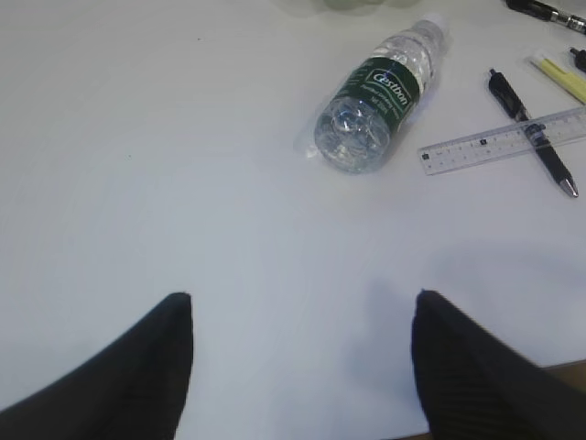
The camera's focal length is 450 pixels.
Aligning the TCP with the bottle near (357, 127) requires a shift to the right.
The camera sees the black pen near (499, 86) at a depth of 16.6 inches.
Pointing the fingers straight at the black pen near (499, 86) calls for a shift of 7.3 inches right and 1.0 inches up.
